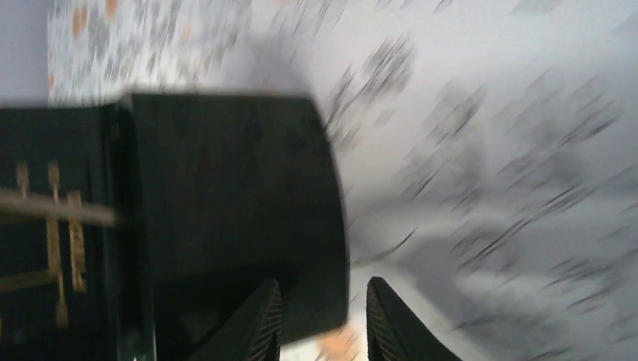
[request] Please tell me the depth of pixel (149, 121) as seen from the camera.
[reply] around 9cm
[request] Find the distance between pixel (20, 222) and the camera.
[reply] around 8cm
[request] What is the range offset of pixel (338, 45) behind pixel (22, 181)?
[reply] around 4cm
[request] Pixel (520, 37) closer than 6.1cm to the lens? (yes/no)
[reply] no
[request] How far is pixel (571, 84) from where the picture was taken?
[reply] around 7cm
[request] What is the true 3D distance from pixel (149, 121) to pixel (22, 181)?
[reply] around 3cm
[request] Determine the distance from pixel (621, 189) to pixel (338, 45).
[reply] around 9cm
